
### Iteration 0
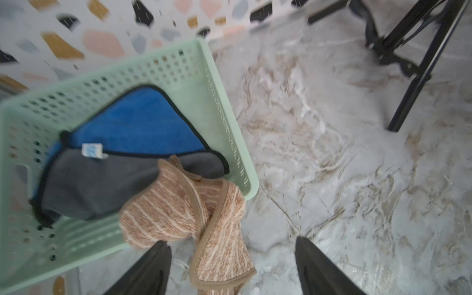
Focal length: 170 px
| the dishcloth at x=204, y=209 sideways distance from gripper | Left by 3.3 centimetres |
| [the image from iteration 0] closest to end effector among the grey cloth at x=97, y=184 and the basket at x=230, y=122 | The basket |

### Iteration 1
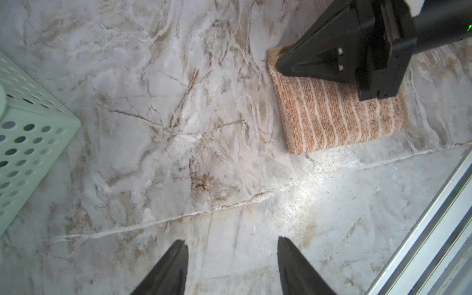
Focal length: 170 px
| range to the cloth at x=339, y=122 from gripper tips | 18.3 centimetres |

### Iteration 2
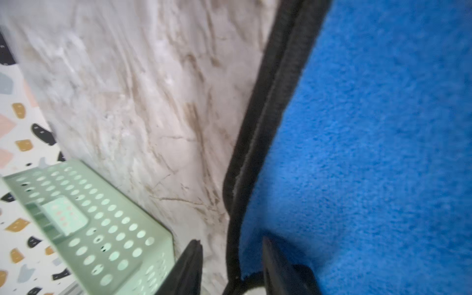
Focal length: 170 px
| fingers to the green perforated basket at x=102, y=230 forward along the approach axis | 6.8 centimetres |

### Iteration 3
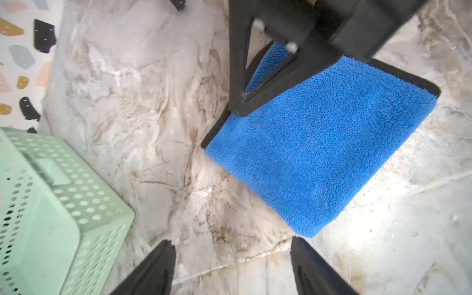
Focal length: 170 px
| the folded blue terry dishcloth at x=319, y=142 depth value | 15.5 centimetres |
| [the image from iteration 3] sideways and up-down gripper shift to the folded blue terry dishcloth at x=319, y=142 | Right by 8.0 centimetres, up by 2.5 centimetres |
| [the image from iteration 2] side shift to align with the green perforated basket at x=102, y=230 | Left by 15.0 centimetres |
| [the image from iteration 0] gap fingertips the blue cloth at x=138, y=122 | 29.0 centimetres |
